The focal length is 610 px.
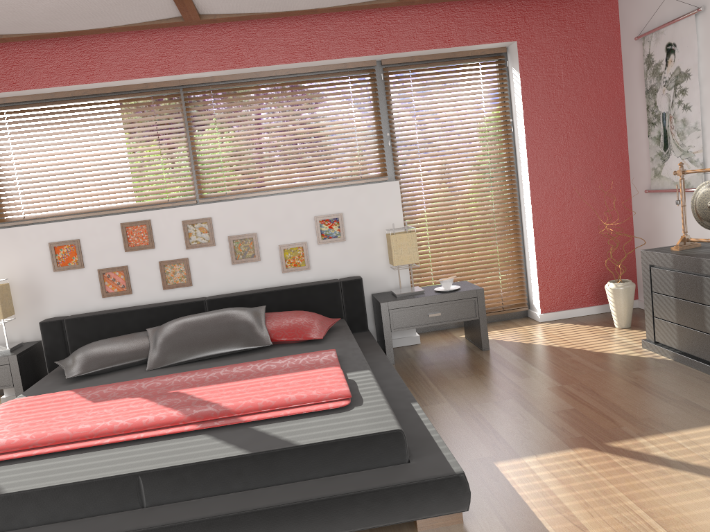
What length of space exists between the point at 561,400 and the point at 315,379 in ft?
4.18

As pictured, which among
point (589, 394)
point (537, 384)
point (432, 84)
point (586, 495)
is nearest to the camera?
point (586, 495)

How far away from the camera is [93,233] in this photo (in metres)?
4.18

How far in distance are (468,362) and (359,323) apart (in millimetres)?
807

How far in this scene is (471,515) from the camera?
6.99 ft

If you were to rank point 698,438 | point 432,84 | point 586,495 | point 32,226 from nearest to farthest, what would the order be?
point 586,495 < point 698,438 < point 32,226 < point 432,84

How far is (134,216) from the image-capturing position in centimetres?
420

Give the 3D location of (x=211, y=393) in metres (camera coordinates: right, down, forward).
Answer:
(-0.63, 0.56, 2.69)

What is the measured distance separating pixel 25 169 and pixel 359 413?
11.1ft

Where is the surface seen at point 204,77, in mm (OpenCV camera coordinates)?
(-1080, -1353, 4402)

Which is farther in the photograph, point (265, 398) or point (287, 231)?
point (287, 231)

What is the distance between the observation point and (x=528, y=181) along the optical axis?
4.61 metres

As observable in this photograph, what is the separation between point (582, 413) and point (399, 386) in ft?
2.85

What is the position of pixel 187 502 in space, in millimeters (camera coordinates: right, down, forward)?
(-567, 802, 2083)

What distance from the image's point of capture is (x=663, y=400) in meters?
2.92

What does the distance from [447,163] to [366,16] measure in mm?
1215

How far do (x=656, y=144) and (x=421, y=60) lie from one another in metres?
1.77

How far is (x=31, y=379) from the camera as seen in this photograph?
3941 millimetres

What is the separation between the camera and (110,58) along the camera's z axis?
4.17 metres

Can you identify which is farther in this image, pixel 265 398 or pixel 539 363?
pixel 539 363

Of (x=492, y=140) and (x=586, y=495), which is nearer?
(x=586, y=495)

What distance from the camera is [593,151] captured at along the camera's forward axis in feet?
15.2

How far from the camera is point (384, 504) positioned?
202 centimetres
